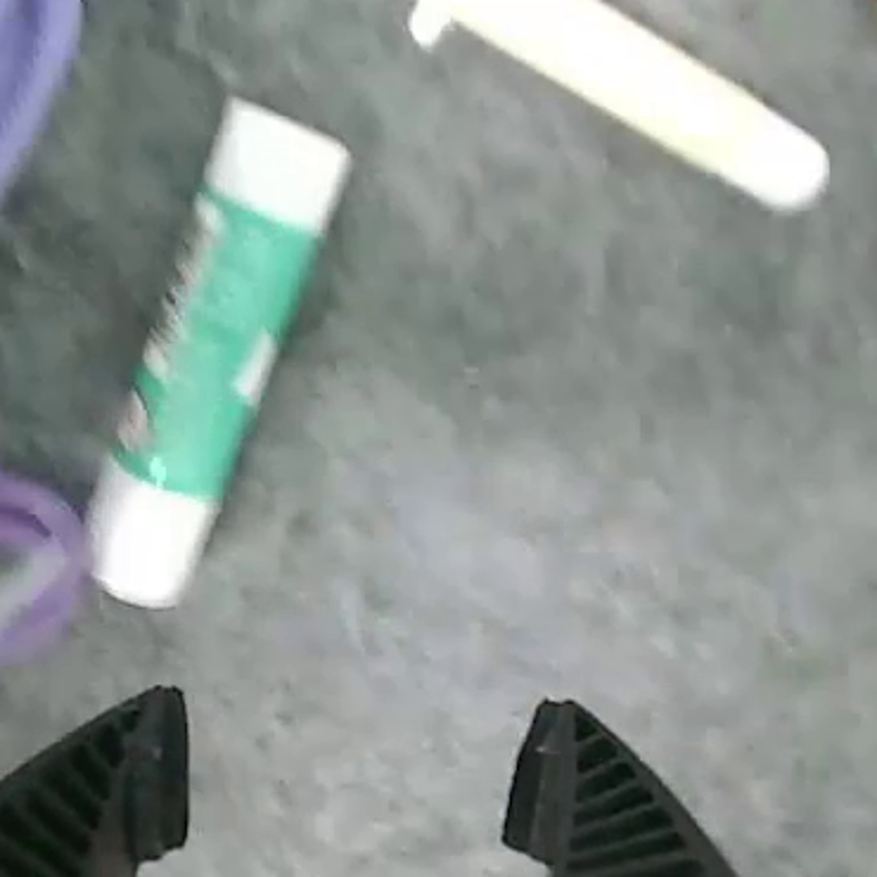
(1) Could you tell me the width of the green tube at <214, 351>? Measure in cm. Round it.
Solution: Best guess: 2 centimetres.
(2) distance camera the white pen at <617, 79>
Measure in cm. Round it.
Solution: Its depth is about 16 centimetres.
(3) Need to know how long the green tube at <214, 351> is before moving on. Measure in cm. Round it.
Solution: close to 8 centimetres
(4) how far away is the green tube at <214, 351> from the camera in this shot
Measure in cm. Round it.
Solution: I'd say 17 centimetres.
